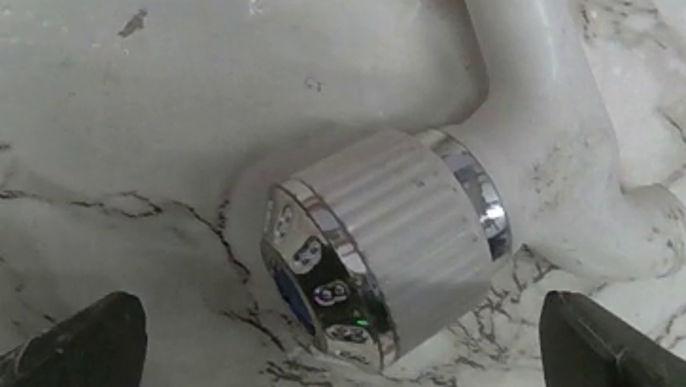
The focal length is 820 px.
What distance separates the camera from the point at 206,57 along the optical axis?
15.3cm

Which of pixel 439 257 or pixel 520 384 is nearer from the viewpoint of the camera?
pixel 439 257

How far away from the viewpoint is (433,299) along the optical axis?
0.441 ft

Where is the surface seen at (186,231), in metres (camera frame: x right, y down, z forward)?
(-0.030, 0.007, 0.159)

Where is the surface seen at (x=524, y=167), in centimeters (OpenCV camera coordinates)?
(3.3, -0.5, 14.5)

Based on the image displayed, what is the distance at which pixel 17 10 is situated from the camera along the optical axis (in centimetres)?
14.3

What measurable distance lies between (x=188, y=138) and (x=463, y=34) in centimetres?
5.9

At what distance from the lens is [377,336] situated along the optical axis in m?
0.133

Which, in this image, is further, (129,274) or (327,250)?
(129,274)

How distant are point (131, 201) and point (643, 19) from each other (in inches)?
4.49

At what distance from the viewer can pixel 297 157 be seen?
162 mm

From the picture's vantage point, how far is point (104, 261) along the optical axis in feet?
0.512

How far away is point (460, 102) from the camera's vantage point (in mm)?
168

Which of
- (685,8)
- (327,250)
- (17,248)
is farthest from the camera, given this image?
(685,8)

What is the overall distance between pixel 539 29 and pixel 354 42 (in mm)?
36

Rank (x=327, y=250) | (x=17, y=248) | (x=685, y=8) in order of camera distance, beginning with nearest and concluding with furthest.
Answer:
(x=327, y=250) < (x=17, y=248) < (x=685, y=8)

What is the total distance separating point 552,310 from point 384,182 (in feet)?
0.126

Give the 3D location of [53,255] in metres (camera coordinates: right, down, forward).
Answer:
(-0.053, 0.012, 0.154)

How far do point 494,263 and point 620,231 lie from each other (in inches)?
1.39

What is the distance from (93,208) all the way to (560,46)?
91 millimetres

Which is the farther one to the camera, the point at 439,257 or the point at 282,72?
the point at 282,72

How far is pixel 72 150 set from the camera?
151 millimetres

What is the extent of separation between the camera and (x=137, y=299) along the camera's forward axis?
0.147 metres
